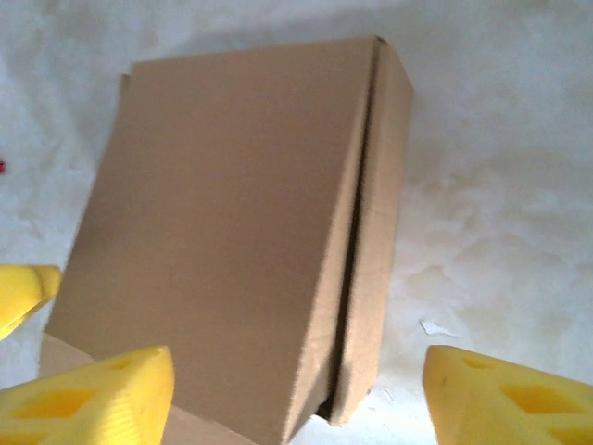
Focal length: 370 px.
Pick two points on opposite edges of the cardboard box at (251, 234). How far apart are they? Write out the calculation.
Physical size ≈ 15.8 cm
Edges: (86, 211), (392, 255)
Size in pixels = sqrt((392 - 86)^2 + (255 - 211)^2) = 309 px
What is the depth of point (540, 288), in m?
0.155
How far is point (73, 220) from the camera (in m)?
0.316
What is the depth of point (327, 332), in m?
0.136
